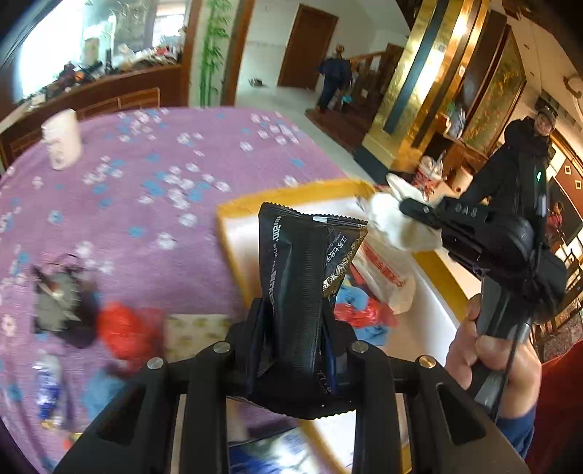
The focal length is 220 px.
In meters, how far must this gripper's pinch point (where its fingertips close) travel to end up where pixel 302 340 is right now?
0.043

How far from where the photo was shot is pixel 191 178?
315 mm

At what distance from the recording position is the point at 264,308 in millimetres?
109

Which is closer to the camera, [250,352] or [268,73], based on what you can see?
[250,352]

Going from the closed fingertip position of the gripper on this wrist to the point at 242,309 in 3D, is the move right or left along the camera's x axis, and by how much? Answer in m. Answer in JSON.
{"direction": "left", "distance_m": 0.046}

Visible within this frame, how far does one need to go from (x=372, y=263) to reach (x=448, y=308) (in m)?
0.140

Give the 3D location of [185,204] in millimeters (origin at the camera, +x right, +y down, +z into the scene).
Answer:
(-142, -56, 277)

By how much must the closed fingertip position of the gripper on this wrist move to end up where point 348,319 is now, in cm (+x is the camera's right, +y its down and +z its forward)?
(5.4, 3.3, 6.3)

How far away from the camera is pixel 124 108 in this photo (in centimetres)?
68.5

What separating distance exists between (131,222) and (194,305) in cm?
14.7

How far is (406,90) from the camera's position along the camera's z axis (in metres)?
1.423

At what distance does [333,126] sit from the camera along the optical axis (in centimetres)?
254.2

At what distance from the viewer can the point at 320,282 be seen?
0.289 feet

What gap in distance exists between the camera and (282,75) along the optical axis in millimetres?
3707

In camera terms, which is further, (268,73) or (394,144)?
(268,73)

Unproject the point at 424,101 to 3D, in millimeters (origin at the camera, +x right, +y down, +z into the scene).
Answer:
(1112, -1197, 1329)

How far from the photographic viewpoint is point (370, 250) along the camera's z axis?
23.8 cm

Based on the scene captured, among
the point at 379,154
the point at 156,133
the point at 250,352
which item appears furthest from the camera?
the point at 379,154

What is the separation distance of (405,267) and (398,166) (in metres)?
2.075

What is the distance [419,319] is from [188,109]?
665 mm

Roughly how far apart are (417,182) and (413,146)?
1.379 feet

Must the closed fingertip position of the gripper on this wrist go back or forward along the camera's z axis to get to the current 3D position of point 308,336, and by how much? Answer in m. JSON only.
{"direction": "back", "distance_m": 0.043}

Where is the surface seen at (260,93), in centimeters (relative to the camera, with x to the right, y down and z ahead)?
(-53.9, -271.4, 330.1)

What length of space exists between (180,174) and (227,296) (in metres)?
0.225

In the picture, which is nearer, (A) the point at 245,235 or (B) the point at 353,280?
(B) the point at 353,280

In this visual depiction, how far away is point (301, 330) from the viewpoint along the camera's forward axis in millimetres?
89

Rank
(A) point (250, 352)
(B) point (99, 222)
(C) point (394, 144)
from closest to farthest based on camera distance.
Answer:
(A) point (250, 352) < (B) point (99, 222) < (C) point (394, 144)
